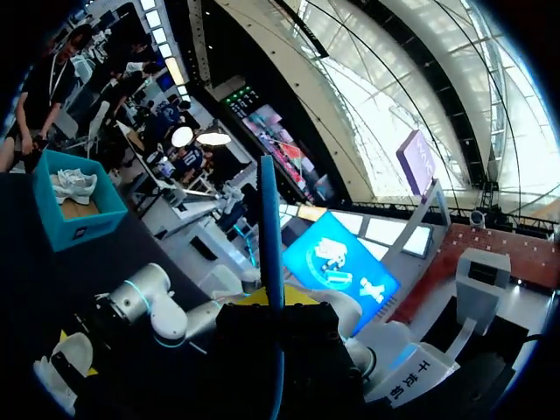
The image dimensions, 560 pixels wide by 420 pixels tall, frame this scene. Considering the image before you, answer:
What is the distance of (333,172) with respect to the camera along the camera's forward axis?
6286 millimetres

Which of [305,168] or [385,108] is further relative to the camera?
[305,168]

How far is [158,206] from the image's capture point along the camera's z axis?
2.16m

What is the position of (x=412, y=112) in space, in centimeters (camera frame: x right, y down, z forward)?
(314.0, -238.4, 300.1)

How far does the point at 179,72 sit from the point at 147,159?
5954mm

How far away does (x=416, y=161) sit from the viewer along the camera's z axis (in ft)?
5.37

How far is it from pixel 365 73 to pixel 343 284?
4.90 metres

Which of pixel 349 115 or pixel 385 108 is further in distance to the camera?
pixel 349 115

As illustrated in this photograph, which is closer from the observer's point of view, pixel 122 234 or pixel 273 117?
pixel 122 234

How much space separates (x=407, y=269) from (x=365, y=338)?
2.36 meters

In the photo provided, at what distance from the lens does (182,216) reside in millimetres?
2396

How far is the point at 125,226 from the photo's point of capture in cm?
67.5

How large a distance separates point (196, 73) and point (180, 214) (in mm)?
6460

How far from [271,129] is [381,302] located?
19.751ft

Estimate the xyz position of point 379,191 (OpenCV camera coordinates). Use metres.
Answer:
(3.294, -0.749, 5.405)

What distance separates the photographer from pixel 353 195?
6.14 meters

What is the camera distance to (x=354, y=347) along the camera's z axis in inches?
13.95

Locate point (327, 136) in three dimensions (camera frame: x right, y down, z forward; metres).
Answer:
(1.534, -2.441, 5.300)

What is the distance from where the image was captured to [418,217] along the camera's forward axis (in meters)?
1.77

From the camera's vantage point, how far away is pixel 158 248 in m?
0.85

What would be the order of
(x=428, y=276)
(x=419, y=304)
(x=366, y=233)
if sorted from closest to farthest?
(x=419, y=304)
(x=428, y=276)
(x=366, y=233)

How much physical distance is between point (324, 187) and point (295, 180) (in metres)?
1.05

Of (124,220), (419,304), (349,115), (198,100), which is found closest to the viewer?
(124,220)
